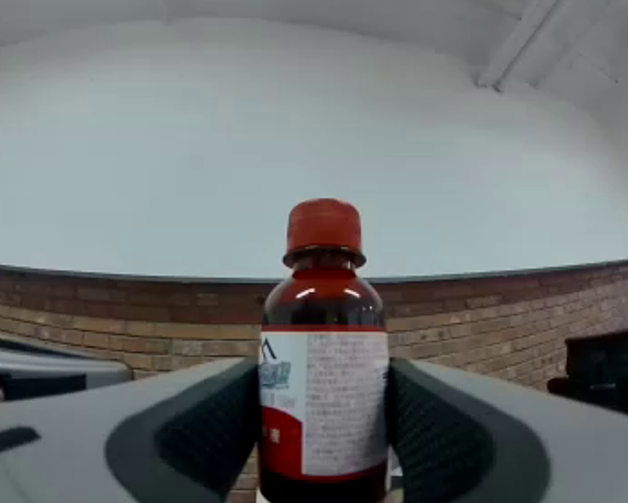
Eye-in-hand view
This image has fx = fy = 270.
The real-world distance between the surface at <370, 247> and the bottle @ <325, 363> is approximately 940 mm.
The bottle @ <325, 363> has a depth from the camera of 92 mm.
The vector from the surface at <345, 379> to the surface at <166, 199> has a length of 1059 mm.
